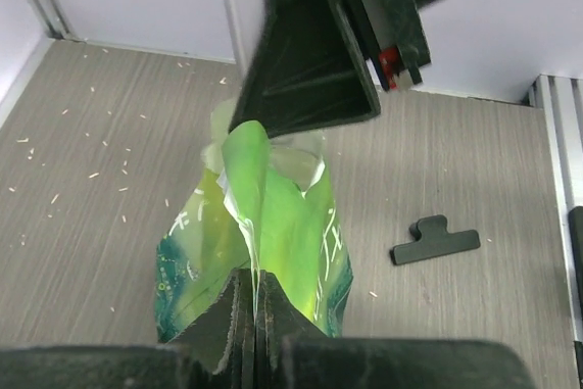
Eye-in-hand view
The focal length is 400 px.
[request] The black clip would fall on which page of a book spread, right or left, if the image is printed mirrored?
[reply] left
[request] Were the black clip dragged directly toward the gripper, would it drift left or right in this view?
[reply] left
